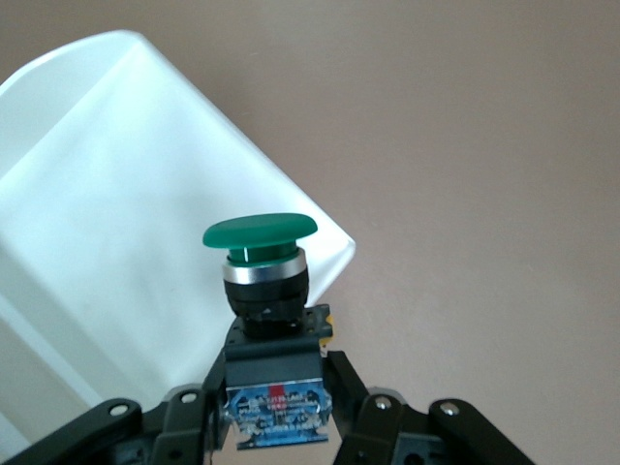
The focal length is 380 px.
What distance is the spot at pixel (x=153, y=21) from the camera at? Somewhere near 39.3 centimetres.
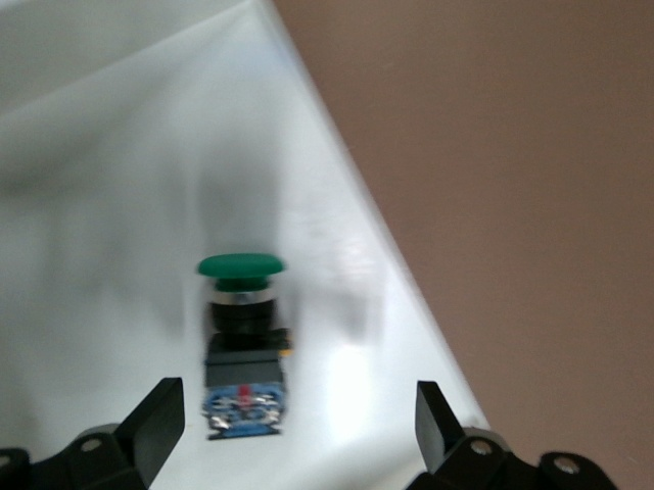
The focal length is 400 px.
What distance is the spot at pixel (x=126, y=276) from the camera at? Somewhere near 20.4 centimetres.
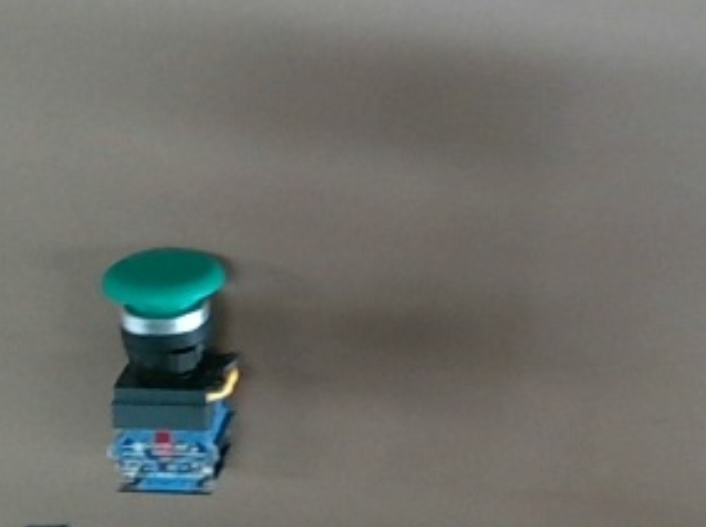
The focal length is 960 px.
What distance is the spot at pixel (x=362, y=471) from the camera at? Somewhere near 35.4 centimetres.
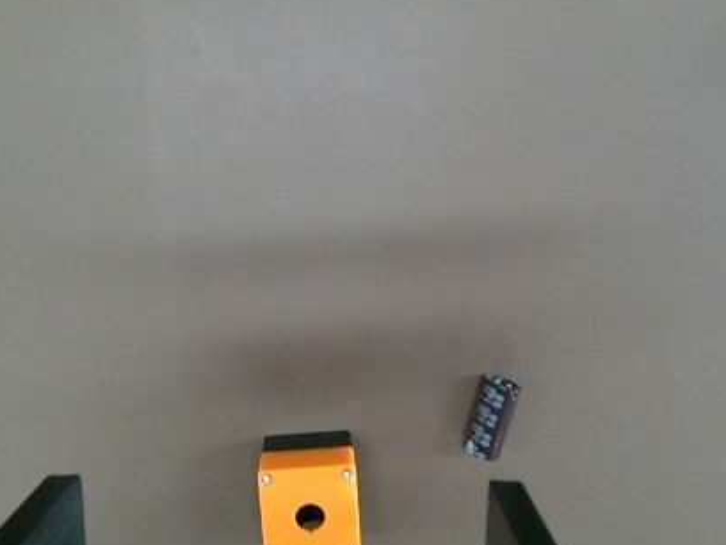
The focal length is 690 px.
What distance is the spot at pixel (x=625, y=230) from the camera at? Somewhere near 54.7 centimetres.
